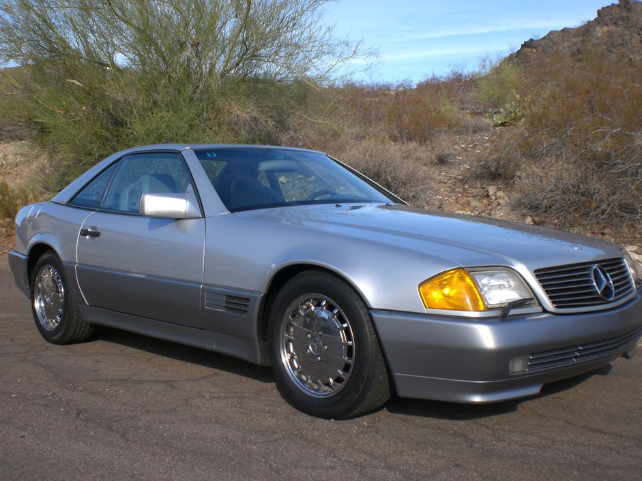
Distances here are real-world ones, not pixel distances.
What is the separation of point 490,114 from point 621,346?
15.4 meters

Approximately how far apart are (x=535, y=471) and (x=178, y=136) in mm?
10517

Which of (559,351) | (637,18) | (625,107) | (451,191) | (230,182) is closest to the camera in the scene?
(559,351)

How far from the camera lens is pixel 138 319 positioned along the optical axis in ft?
15.8

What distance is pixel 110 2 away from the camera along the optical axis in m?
12.7

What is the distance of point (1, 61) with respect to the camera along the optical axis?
13699mm

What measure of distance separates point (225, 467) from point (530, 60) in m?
18.0

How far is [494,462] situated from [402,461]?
408mm

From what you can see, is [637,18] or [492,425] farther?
[637,18]

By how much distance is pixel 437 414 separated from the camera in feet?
12.7

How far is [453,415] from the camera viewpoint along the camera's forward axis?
3831mm

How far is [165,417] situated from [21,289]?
2779mm

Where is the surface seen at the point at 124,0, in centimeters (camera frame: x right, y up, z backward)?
(-345, 422, -1279)

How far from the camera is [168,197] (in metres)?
4.39

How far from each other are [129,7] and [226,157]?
907cm

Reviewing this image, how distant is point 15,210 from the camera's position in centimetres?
1271

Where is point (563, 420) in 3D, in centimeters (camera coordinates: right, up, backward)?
(125, -93, -374)

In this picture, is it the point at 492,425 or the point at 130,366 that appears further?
the point at 130,366

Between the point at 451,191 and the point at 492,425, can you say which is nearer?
the point at 492,425

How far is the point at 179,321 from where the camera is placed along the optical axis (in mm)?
4502

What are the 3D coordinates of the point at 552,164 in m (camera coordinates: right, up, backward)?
(3.26, 1.07, -10.24)

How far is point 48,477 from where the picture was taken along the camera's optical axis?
3.11 m

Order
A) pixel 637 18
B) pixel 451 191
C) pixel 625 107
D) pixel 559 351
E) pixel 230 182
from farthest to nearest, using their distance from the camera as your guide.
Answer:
pixel 637 18 > pixel 451 191 > pixel 625 107 > pixel 230 182 > pixel 559 351
